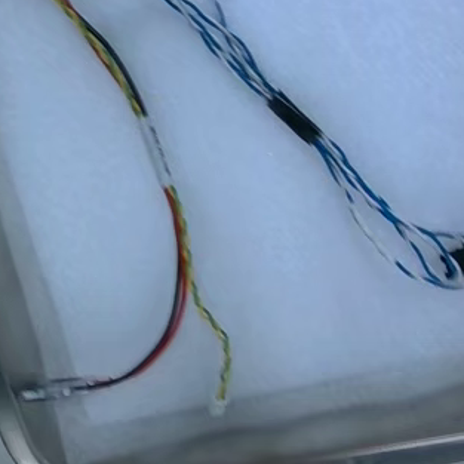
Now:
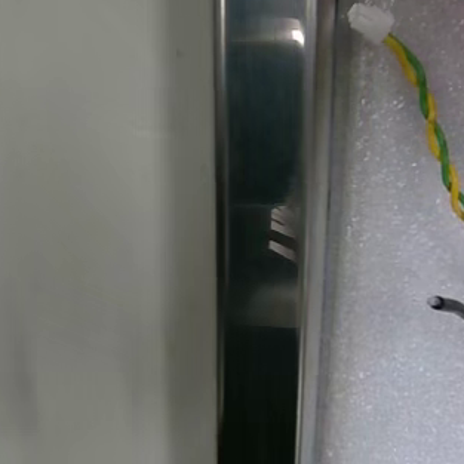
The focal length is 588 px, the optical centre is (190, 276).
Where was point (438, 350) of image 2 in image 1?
out of view
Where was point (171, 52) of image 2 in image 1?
out of view
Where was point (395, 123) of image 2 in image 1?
out of view
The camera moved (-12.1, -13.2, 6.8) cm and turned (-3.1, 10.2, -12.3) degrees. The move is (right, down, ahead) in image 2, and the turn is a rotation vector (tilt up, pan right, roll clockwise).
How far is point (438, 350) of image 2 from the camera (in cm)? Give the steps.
In image 1: out of view, so can't triangulate
Depth ≈ 10.4 cm
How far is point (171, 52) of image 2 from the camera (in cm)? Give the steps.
In image 1: out of view, so can't triangulate
Depth ≈ 9.6 cm
